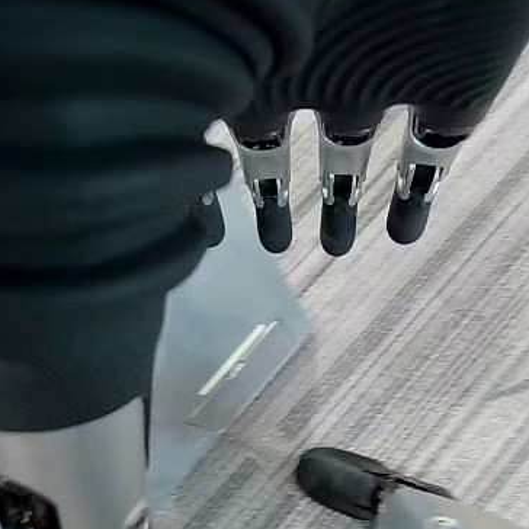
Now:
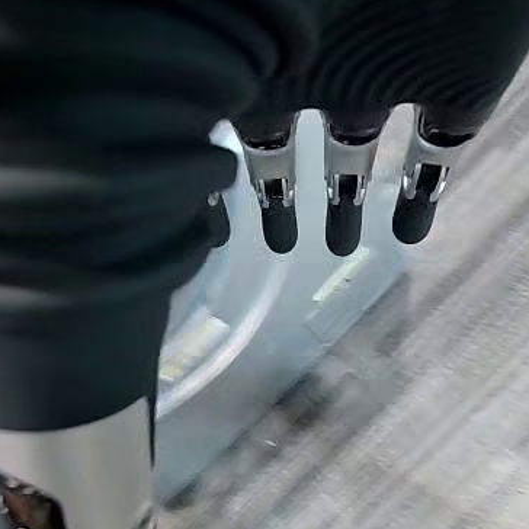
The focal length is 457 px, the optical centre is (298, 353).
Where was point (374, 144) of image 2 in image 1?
on the gripper
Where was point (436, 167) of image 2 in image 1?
on the gripper
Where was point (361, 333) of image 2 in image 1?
[262, 408]
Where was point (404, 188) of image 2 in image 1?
on the gripper
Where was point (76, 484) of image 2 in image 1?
on the gripper
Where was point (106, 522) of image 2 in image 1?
on the gripper
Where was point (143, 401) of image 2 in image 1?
on the gripper
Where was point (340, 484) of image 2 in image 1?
out of view
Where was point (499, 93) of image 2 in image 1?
on the gripper
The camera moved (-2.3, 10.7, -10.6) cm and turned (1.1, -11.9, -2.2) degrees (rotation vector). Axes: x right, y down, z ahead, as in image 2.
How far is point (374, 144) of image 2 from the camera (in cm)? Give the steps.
In image 1: it moves with the camera, so can't triangulate
Depth ≈ 13.9 cm
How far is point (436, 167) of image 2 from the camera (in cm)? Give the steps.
In image 1: it moves with the camera, so can't triangulate
Depth ≈ 13.8 cm
